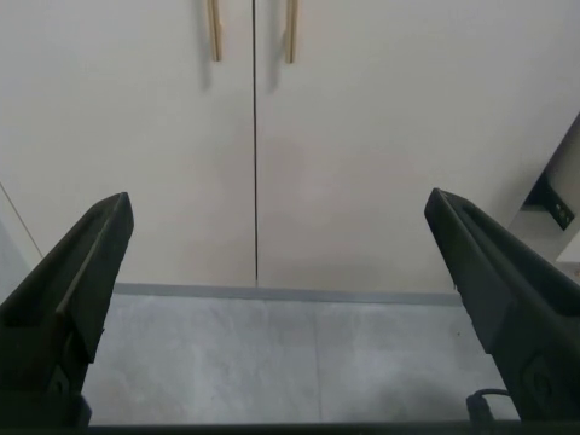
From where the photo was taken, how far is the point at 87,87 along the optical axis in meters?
0.449

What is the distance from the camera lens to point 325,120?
488 millimetres

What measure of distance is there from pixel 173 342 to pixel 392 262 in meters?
0.446

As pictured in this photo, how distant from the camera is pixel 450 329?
80.0 centimetres

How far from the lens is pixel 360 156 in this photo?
526 mm

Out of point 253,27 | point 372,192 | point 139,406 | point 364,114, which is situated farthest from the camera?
point 139,406

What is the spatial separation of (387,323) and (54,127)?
681 mm

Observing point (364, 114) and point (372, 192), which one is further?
point (372, 192)

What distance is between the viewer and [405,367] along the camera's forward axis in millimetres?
743

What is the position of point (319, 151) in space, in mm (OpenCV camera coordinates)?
(37, -85, 519)

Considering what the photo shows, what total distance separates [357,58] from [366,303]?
0.544 meters

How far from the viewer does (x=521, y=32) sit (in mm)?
422

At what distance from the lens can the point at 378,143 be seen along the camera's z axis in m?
0.512

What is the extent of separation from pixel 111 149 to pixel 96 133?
28mm

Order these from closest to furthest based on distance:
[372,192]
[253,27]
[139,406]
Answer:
1. [253,27]
2. [372,192]
3. [139,406]

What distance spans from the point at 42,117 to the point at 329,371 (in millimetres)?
624

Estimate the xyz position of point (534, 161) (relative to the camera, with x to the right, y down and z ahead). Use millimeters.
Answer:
(313, -72, 534)

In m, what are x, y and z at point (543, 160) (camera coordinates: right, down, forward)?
(0.322, -0.073, 0.533)

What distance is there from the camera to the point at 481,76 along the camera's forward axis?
17.87 inches

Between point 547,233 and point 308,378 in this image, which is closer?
point 547,233

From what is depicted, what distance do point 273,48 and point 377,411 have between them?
0.605 m

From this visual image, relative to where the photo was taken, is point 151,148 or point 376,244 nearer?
point 151,148

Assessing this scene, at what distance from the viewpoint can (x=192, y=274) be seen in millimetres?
696
